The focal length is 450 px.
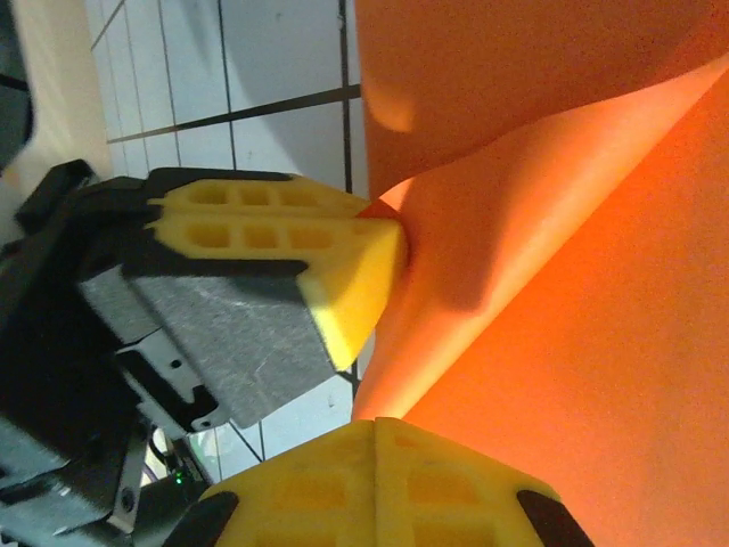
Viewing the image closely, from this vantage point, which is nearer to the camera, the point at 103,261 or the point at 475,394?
the point at 103,261

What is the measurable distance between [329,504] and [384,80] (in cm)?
10.7

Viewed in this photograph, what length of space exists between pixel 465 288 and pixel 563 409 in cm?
3.5

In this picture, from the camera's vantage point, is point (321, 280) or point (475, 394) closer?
point (321, 280)

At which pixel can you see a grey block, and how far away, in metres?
[228,331], 0.101 metres

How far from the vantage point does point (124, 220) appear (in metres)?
0.110

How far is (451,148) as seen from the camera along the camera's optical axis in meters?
0.110

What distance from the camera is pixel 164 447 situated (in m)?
0.507

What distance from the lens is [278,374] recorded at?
11.2cm

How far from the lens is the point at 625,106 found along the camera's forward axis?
0.217 feet

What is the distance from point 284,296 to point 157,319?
0.088ft

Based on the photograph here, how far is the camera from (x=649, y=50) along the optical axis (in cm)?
7.3

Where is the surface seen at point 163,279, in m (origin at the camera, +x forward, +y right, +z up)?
(0.091, -0.041, 0.000)

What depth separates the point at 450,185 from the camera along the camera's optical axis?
103 mm

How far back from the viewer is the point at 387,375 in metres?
0.117

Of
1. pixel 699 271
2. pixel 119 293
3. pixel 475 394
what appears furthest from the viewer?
pixel 475 394

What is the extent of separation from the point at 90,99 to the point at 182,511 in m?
0.518

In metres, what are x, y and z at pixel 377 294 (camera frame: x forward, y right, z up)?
(0.117, 0.003, -0.004)
